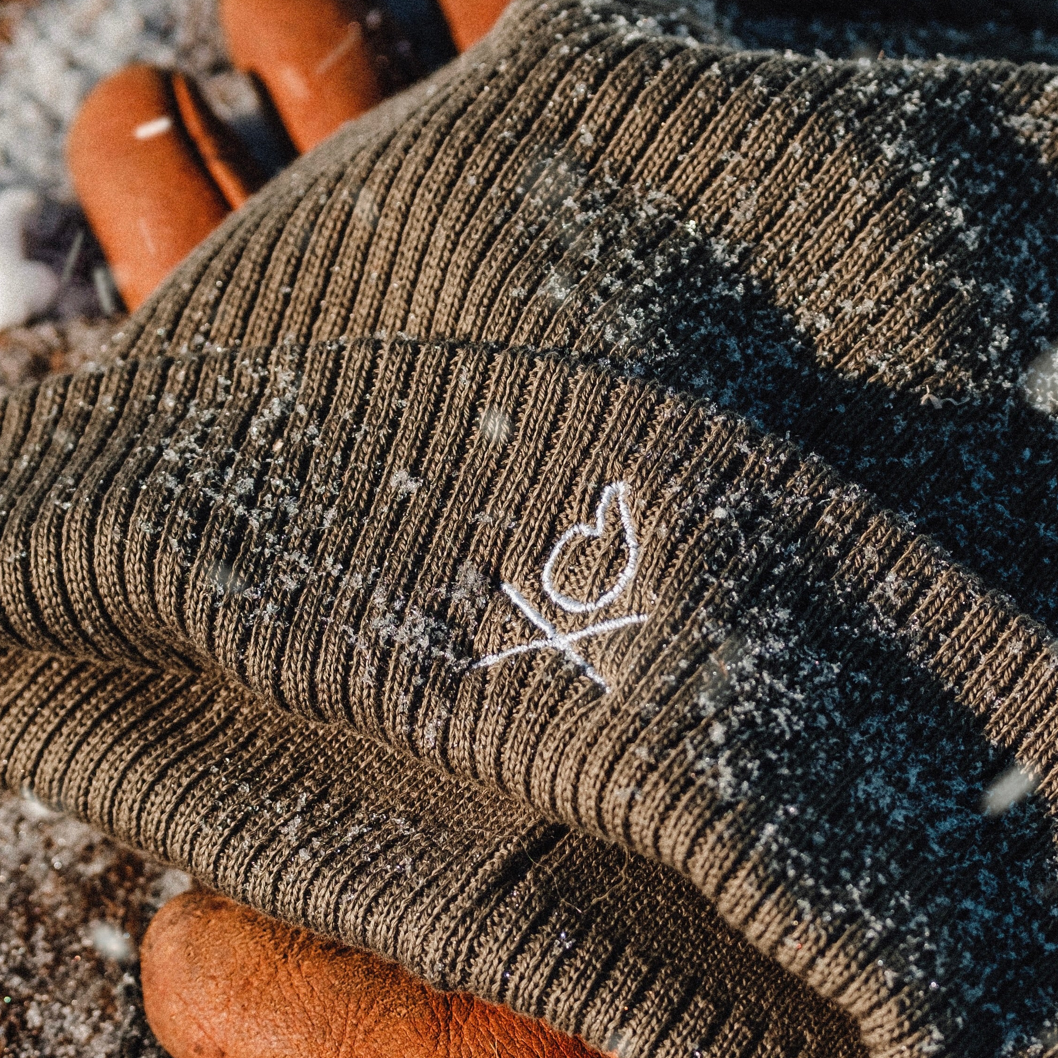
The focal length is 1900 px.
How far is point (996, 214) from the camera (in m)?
0.28
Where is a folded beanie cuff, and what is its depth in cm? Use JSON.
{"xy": [646, 777], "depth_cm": 24.5}
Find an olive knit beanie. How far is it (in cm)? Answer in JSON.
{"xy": [821, 573], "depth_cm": 25.7}
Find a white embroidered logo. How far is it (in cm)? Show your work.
Location: (567, 599)
Edge pixels: (485, 670), (629, 501)
Size in pixels = √((629 − 485)² + (670 − 501)²) = 222 px
Real size ≈ 3.0 cm
Distance = focal length × real size / size in pixels = 1900 × 3.0 / 222 = 25.7 cm
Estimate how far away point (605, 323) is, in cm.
27.5
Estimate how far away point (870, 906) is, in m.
0.24
